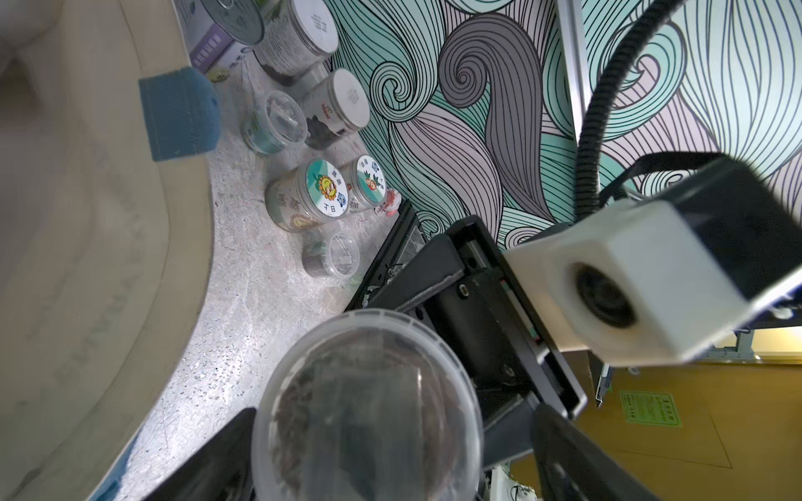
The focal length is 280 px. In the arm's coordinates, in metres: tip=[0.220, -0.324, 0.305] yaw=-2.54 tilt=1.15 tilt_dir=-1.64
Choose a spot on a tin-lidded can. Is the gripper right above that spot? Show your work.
Tin-lidded can: pixel (221, 25)
Going straight down, the gripper lands at: (396, 414)
Error right in the picture ≈ -0.026 m
Error up in the picture ≈ 0.330 m
Picture right, in the arm's axes = (cos(yaw), sin(yaw)) = (cos(-2.54), sin(-2.54)) = (-0.824, -0.566)
Picture up, in the arm's axes = (-sin(yaw), cos(yaw)) = (0.566, -0.824)
Move = error right × picture right + error up × picture up = -0.026 × (-0.824, -0.566) + 0.330 × (0.566, -0.824) = (0.208, -0.257) m
Target = tip + move = (0.220, -0.324) + (0.208, -0.257) = (0.428, -0.581) m
Distance to move = √(0.208² + (-0.257)²) = 0.331 m
Lined up (within 0.02 m)? 0.331 ≥ 0.02, so no
